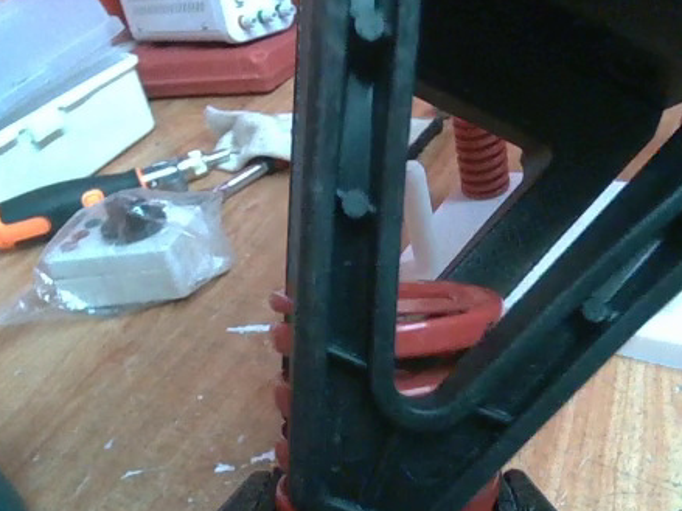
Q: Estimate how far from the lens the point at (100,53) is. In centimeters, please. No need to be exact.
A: 57 cm.
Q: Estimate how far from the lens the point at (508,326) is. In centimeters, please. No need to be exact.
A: 6 cm.
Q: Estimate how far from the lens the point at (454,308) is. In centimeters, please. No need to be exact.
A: 7 cm.
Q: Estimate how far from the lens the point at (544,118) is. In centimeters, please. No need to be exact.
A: 10 cm.
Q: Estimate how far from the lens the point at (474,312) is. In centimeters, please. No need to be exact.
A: 7 cm.
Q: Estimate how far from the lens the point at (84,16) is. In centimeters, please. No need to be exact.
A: 55 cm.
